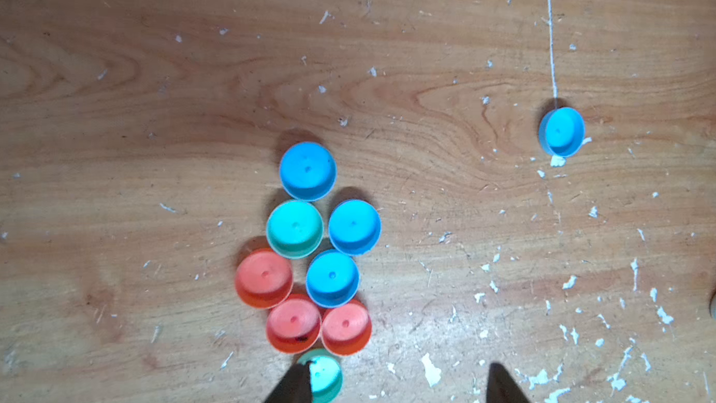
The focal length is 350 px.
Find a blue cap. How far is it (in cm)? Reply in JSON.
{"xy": [308, 169], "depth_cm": 17.0}
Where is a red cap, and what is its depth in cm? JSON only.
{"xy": [346, 328], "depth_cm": 18.5}
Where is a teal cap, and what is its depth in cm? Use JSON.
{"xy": [322, 363], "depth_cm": 18.2}
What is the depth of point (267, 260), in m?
0.17
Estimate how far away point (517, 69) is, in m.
0.20
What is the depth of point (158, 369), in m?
0.17
